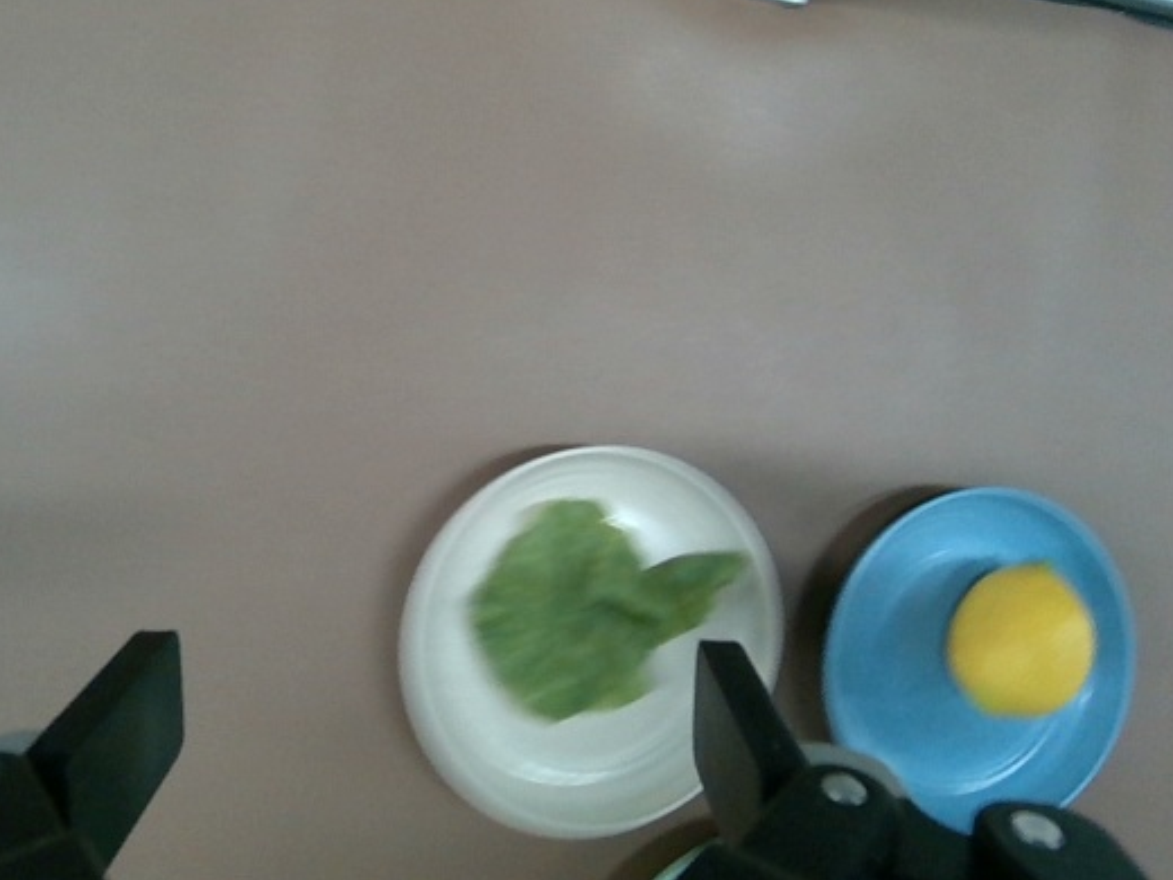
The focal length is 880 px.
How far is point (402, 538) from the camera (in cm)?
45.2
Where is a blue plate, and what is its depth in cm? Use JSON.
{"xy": [962, 759], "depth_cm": 50.5}
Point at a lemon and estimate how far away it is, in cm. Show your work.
Position in the image: (1020, 632)
Edges: (961, 687), (1078, 599)
Apparent span = √((1078 - 961)² + (687 - 599)²) = 146 px
Actual span ≈ 7.9 cm
Distance = focal length · actual span / apparent span = 880 · 7.9 / 146 = 47.6 cm
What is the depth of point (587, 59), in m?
0.48
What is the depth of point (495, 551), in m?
0.45
